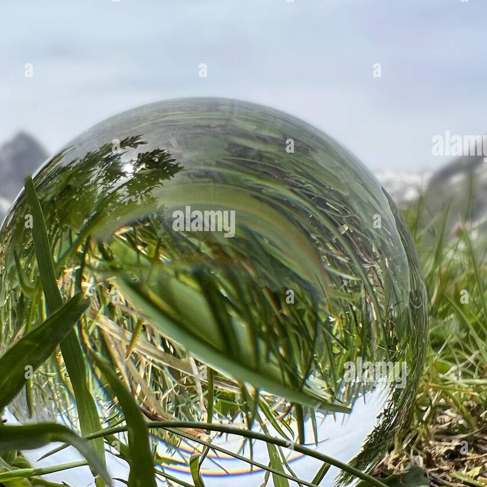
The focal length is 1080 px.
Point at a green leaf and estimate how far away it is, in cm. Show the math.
Pixel: (71, 338)
Edges: (25, 181), (100, 457)
Apparent size = sqrt((100 - 25)**2 + (457 - 181)**2) = 286 px
True size ~ 4.9 cm
Depth = focal length * true size / apparent size = 1080 * 4.9 / 286 = 18.5 cm
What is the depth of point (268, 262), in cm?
19.6
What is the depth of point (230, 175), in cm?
20.2
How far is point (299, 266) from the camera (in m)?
0.198
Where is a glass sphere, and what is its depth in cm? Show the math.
Pixel: (220, 295)
Edges: (36, 179), (404, 408)
Apparent size = sqrt((404 - 36)**2 + (408 - 179)**2) = 433 px
True size ~ 8.0 cm
Depth = focal length * true size / apparent size = 1080 * 8.0 / 433 = 20.0 cm
